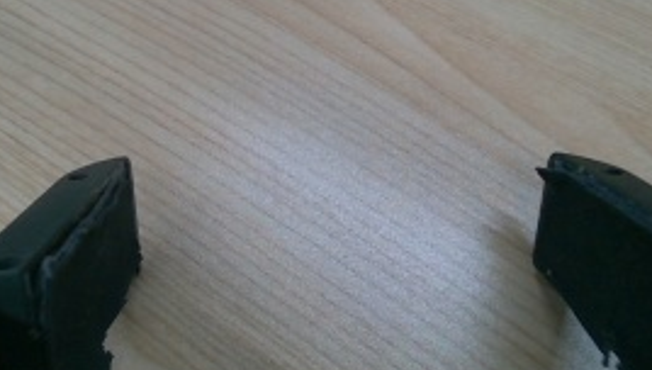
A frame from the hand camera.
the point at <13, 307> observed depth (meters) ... 0.057
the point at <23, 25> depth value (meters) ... 0.125
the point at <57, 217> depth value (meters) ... 0.067
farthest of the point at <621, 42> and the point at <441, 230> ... point at <621, 42>
